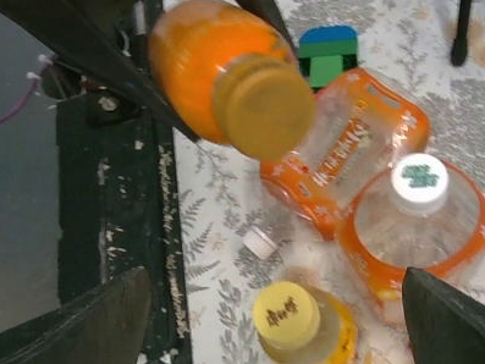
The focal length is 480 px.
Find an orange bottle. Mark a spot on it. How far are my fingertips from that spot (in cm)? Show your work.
Where the fingertips would meet: at (275, 279), depth ≈ 14.9 cm
Orange bottle: at (226, 71), depth ≈ 20.0 cm
Forward = object depth − fingertip depth = 20.0 − 14.9 = 5.1 cm
Right of the fingertips ≈ -2.1 cm
Down from the fingertips ≈ -8.0 cm
Distance = √(forward² + right² + down²) = √(5.1² + (-2.1)² + (-8.0)²) = 9.7 cm
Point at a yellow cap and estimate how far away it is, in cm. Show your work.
Pixel: (286, 313)
Edges: (262, 291), (311, 340)
Apparent span = √((311 − 262)² + (340 − 291)²) = 69 px
Real span ≈ 3.2 cm
Depth = focal length × real span / apparent span = 480 × 3.2 / 69 = 22.3 cm
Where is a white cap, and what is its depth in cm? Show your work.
Pixel: (419, 175)
Edges: (420, 153), (420, 214)
Apparent span = 214 − 153 = 61 px
Real span ≈ 3.2 cm
Depth = focal length × real span / apparent span = 480 × 3.2 / 61 = 25.2 cm
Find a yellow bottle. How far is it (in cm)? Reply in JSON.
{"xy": [310, 335], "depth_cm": 22.4}
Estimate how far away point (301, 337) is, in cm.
21.8
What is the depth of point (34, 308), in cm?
50.2
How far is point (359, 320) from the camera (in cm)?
42.7
